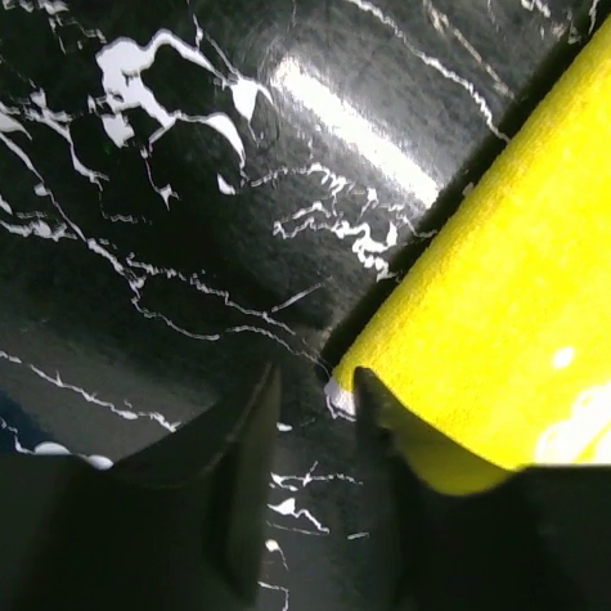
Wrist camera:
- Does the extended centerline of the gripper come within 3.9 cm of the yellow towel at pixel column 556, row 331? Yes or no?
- No.
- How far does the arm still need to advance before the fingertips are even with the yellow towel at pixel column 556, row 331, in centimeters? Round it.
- 3 cm.
